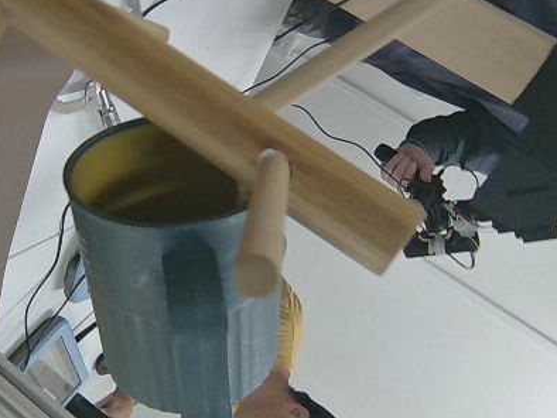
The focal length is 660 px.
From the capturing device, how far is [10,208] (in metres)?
0.545

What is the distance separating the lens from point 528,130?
952mm

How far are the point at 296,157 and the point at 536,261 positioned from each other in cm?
235.8

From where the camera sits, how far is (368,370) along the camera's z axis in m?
2.790

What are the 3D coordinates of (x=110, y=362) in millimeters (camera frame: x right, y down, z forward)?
(-62, 57, 238)

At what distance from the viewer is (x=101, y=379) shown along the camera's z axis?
1.416 metres

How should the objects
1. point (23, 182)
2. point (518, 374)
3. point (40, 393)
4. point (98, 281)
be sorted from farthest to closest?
point (518, 374)
point (40, 393)
point (23, 182)
point (98, 281)

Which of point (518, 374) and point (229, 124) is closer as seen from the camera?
point (229, 124)

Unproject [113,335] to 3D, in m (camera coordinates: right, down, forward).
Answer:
(-0.058, 0.045, 0.228)

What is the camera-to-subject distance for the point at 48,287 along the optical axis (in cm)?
94.5

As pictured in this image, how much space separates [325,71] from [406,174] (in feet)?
3.370

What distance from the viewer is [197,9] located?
0.860 m

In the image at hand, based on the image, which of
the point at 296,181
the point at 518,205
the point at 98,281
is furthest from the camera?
the point at 518,205

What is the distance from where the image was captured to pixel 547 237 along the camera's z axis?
3.214 ft

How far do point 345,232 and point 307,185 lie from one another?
1.8cm

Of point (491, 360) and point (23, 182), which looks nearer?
point (23, 182)

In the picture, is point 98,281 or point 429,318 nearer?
point 98,281

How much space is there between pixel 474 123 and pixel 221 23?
65.6 centimetres

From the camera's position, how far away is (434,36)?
0.970 m

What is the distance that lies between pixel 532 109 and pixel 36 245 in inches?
27.53

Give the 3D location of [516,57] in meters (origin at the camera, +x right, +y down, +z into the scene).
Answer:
(0.323, -0.207, 0.931)

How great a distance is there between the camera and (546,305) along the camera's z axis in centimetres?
240.8

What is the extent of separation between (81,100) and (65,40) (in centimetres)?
52.2
